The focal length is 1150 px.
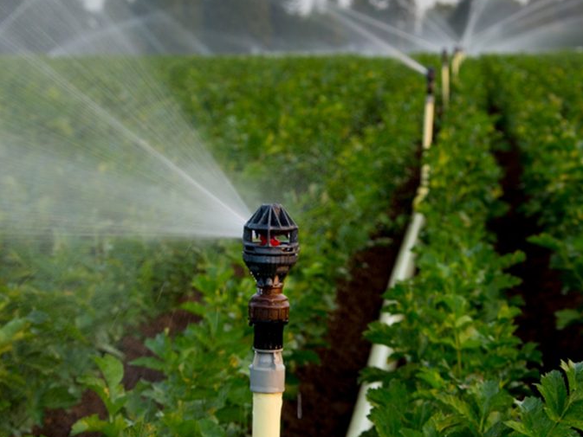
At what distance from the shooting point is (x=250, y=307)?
238 centimetres

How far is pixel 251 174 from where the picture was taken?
723 centimetres

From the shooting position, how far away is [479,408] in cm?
262

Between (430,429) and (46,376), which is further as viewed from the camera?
(46,376)

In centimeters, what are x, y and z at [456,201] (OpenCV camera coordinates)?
(111, -12, 773)

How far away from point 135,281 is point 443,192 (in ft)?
9.47

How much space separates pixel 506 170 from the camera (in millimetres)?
12648

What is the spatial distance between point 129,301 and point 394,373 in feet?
6.05

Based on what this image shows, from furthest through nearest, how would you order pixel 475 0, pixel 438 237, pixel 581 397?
pixel 475 0
pixel 438 237
pixel 581 397

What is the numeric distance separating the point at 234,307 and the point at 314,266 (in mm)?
706

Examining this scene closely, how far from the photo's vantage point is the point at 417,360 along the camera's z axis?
151 inches

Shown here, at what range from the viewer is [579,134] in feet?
31.9

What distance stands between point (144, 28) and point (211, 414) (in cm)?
2433

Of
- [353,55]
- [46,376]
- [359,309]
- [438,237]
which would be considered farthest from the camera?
[353,55]

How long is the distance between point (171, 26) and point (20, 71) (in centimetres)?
1136

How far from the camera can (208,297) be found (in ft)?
13.9

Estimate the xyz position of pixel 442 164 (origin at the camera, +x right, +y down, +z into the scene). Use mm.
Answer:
(1025, -365, 7839)

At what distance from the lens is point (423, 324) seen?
12.4ft

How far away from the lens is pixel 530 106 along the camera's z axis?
13.0m

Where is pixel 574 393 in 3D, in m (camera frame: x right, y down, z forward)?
(0.56, 0.35, 2.28)

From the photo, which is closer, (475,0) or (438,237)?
(438,237)

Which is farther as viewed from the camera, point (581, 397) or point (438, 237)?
point (438, 237)

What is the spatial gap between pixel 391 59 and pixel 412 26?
16.4 m
